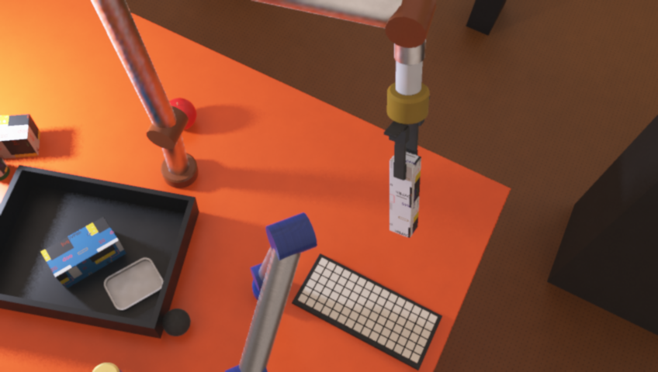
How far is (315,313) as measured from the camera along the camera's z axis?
1326mm

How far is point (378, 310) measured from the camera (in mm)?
1335

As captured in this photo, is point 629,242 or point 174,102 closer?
point 174,102

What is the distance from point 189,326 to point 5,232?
1.519 feet

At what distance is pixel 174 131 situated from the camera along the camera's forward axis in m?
1.281

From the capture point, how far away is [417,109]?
40.60 inches

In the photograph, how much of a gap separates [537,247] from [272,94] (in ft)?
3.599

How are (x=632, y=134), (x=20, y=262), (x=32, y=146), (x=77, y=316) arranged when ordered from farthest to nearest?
(x=632, y=134)
(x=32, y=146)
(x=20, y=262)
(x=77, y=316)

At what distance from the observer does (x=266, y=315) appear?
871mm

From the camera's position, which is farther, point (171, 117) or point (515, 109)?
point (515, 109)

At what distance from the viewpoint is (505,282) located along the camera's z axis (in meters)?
2.054

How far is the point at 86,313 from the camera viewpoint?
1230mm

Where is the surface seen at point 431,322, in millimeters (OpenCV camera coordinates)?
(221, 292, 1332)

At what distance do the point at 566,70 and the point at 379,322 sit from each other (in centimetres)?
164.8

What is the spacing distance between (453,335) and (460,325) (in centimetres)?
4.2

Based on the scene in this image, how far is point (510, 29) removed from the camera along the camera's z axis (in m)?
2.598

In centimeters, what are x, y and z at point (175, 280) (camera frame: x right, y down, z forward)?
(-32.8, 20.2, 132.8)

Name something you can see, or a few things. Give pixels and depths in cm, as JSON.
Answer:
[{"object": "ball", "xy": [176, 322], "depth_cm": 125.4}, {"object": "keyboard", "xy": [368, 311], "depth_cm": 133.3}, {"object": "box", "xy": [405, 197], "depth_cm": 118.2}]
